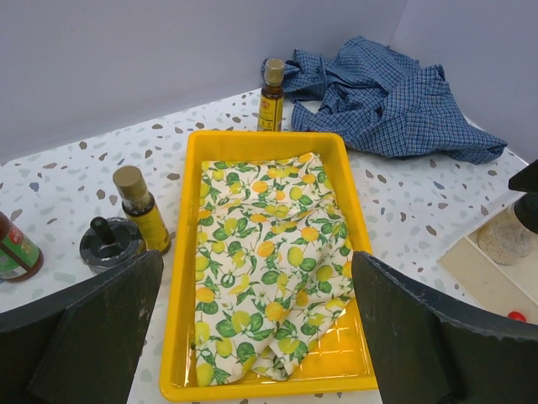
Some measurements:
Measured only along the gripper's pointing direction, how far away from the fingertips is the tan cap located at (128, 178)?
16.6 cm
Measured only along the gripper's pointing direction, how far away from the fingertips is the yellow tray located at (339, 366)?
3.4 cm
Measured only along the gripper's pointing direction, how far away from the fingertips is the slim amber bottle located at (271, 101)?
38.6 cm
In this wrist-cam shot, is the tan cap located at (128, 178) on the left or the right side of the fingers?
Left
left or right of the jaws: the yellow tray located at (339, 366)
Right
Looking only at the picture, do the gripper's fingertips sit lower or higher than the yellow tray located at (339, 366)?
Higher
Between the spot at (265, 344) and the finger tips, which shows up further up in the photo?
The finger tips
